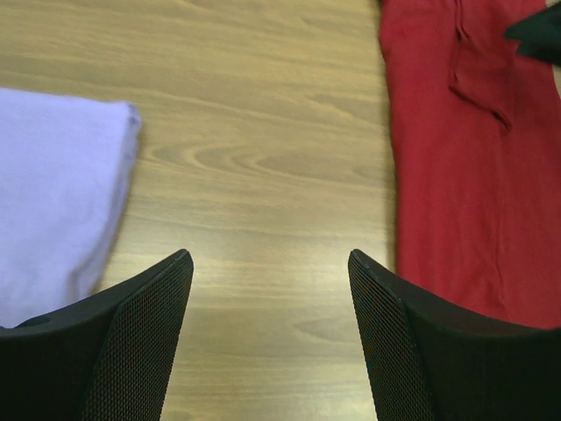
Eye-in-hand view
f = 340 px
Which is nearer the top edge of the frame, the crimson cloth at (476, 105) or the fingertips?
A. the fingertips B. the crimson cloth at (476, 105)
B.
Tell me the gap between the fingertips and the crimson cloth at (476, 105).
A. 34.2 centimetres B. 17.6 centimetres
A.
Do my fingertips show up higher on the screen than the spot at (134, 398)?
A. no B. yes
B.
